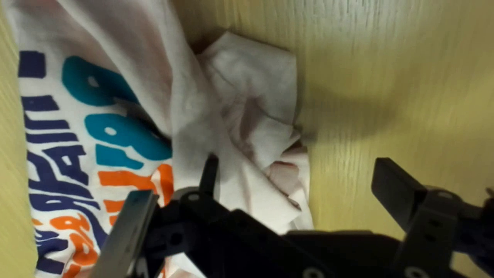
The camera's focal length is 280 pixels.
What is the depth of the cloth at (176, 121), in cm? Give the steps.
Physical span ≈ 15.4 cm
Edges: (26, 140), (294, 108)
Span in the image = √((294 − 26)² + (140 − 108)²) = 270 px
Depth = focal length × physical span / span in the image = 280 × 15.4 / 270 = 16.0 cm
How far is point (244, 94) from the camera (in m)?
0.17
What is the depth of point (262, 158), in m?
0.18
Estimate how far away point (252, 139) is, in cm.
18.0
